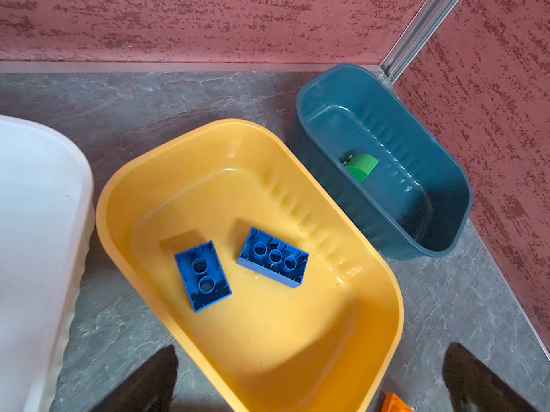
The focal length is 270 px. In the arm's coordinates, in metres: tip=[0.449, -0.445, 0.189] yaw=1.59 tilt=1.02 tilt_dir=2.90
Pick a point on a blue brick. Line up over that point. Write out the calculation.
Blue brick: at (269, 256)
Going straight down, the gripper lands at: (230, 365)
Gap right in the image: about 0.022 m
Gap up in the image: about 0.084 m
Image right, in the arm's axes = (cos(yaw), sin(yaw)) = (cos(1.59), sin(1.59)) = (-0.019, 1.000)
Image up, in the arm's axes = (-sin(yaw), cos(yaw)) = (-1.000, -0.019)
Move = gap right * image right + gap up * image up = 0.022 * (-0.019, 1.000) + 0.084 * (-1.000, -0.019) = (-0.084, 0.020) m
Goal = tip + move = (0.449, -0.445) + (-0.084, 0.020) = (0.365, -0.425) m
Length of the move = sqrt((-0.084)^2 + 0.020^2) = 0.086 m
Lined up already (within 0.02 m)? 0.086 >= 0.02, so no
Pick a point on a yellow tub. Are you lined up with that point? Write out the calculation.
Yellow tub: at (293, 352)
Going straight down, the gripper lands at: (230, 365)
Gap right in the image: about 0.057 m
Gap up in the image: about 0.009 m
Image right, in the arm's axes = (cos(yaw), sin(yaw)) = (cos(1.59), sin(1.59)) = (-0.019, 1.000)
Image up, in the arm's axes = (-sin(yaw), cos(yaw)) = (-1.000, -0.019)
Move = gap right * image right + gap up * image up = 0.057 * (-0.019, 1.000) + 0.009 * (-1.000, -0.019) = (-0.010, 0.057) m
Goal = tip + move = (0.449, -0.445) + (-0.010, 0.057) = (0.439, -0.388) m
Length of the move = sqrt((-0.010)^2 + 0.057^2) = 0.058 m
Lined up (within 0.02 m)? 0.058 >= 0.02, so no
